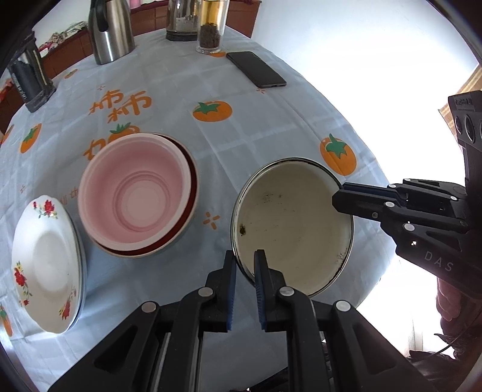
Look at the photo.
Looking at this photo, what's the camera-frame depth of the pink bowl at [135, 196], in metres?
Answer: About 0.188 m
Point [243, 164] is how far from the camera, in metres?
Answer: About 0.242 m
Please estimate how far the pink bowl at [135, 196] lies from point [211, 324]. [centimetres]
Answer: About 17.6 cm
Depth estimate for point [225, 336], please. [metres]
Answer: About 0.171 m
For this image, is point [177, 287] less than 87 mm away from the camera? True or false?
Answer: False
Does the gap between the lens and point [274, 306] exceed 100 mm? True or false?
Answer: False
